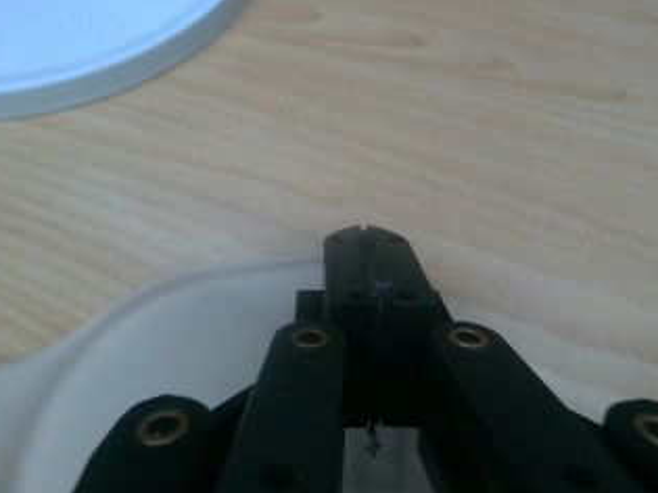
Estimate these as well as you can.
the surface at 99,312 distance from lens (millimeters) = 135
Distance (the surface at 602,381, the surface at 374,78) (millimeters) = 136
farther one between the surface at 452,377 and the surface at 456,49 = surface at 456,49
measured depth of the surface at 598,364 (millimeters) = 132
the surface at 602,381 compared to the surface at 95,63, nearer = surface at 602,381
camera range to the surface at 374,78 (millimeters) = 189
